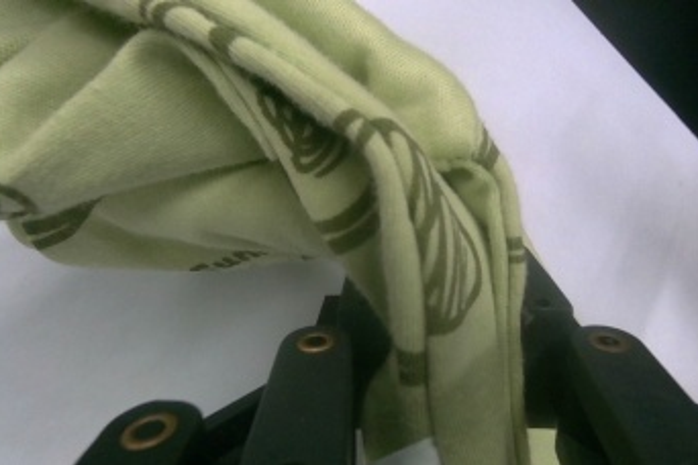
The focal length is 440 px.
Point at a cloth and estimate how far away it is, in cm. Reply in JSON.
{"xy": [268, 131], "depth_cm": 6.9}
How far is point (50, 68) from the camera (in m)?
0.075
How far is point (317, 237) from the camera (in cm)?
7.8
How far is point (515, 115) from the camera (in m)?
0.292
